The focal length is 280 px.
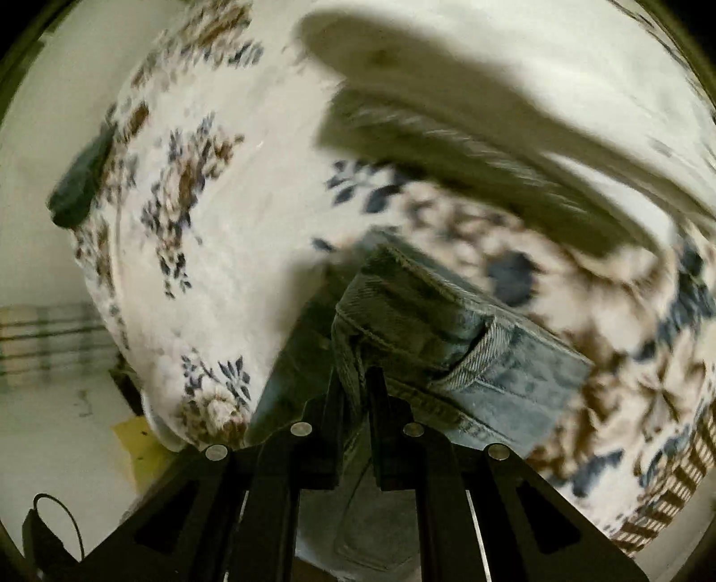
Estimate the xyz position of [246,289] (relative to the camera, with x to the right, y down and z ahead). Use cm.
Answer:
(-10.9, -1.3, 26.3)

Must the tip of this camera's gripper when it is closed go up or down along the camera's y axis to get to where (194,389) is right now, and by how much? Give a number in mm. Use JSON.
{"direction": "down", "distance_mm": 87}

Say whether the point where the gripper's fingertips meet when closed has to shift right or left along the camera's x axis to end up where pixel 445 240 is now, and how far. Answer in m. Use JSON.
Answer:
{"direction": "right", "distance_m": 0.067}

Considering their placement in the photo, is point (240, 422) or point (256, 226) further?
point (240, 422)

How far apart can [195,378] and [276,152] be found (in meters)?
0.308

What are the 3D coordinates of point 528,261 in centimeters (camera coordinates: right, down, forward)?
(13.1, -3.1, 17.6)

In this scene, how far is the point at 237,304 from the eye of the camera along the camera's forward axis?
27.0 centimetres

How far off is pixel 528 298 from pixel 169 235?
417 millimetres

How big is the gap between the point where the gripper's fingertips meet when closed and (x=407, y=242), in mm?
119

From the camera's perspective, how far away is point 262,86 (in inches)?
10.08

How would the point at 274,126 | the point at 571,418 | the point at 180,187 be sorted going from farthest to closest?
the point at 180,187
the point at 274,126
the point at 571,418

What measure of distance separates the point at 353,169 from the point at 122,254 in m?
0.449

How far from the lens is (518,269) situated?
0.179m

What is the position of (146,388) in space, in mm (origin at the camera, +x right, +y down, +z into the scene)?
(-380, 156, 376)

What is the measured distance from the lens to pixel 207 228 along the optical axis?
0.919 ft

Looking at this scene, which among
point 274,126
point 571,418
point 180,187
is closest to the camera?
point 571,418

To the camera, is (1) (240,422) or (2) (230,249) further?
(1) (240,422)

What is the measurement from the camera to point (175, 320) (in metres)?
0.319

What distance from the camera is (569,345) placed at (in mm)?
163

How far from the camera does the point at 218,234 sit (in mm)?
274

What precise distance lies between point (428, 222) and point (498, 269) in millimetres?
65

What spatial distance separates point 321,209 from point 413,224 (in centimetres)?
8.2

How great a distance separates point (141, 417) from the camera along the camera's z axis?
778 millimetres

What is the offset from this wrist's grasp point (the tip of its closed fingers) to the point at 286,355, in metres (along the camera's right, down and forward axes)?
(-0.064, 0.012, 0.118)

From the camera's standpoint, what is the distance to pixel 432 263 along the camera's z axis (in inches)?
7.70

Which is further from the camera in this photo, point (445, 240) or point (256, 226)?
point (256, 226)

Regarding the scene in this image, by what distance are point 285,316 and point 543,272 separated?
0.733 feet
